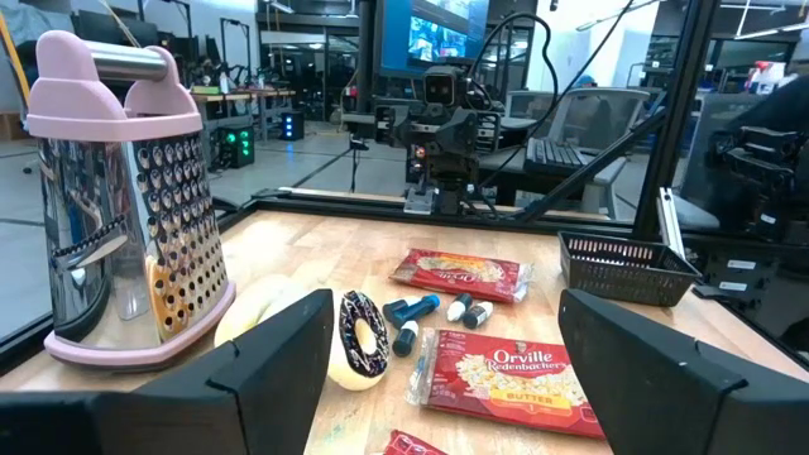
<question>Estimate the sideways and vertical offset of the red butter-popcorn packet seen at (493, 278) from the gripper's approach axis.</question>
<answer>To line the gripper up with the red butter-popcorn packet seen at (493, 278) in its own frame, it should move 9.9 centimetres to the right and 18.2 centimetres down.</answer>
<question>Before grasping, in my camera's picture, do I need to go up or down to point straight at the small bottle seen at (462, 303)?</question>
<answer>In the camera picture, the jaws need to travel toward the small bottle seen at (462, 303) by going down.</answer>
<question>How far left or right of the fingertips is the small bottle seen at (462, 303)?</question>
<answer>The TCP must translate sideways to align with the small bottle seen at (462, 303), by 4.9 centimetres to the right.</answer>
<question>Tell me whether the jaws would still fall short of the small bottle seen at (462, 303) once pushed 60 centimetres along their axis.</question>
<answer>No.</answer>
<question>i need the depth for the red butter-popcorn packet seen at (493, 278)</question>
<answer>Measured from the camera, the red butter-popcorn packet seen at (493, 278) is 53.0 centimetres away.</answer>
